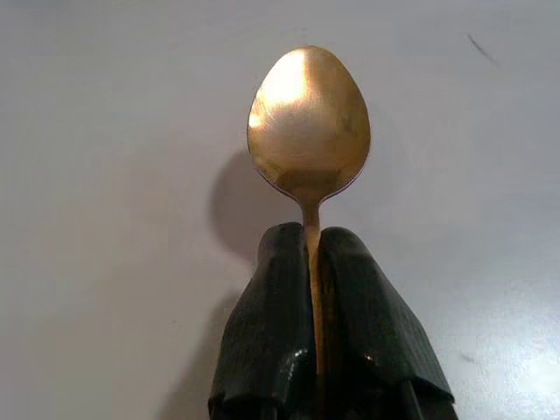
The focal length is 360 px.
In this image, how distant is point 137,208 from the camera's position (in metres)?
0.153

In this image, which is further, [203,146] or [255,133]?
[203,146]

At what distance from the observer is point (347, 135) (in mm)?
118

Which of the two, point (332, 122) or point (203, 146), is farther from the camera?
point (203, 146)

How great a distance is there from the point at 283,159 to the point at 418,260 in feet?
0.192

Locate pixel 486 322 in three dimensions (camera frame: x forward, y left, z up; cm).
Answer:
(11.1, -6.3, -3.5)

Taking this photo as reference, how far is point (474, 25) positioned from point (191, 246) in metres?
0.209

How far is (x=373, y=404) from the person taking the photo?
2.37 inches

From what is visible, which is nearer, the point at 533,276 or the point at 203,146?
the point at 533,276

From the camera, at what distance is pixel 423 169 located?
0.148 meters

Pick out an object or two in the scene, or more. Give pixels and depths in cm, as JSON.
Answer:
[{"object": "gold spoon", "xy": [309, 122], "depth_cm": 12.0}]

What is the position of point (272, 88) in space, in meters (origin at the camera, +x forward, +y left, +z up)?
(0.124, 0.004, 0.042)

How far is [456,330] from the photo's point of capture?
0.110m

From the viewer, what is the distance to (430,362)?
6.2 centimetres

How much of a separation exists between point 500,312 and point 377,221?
0.049m

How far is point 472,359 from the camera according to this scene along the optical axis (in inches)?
4.17

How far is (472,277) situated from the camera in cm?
11.9
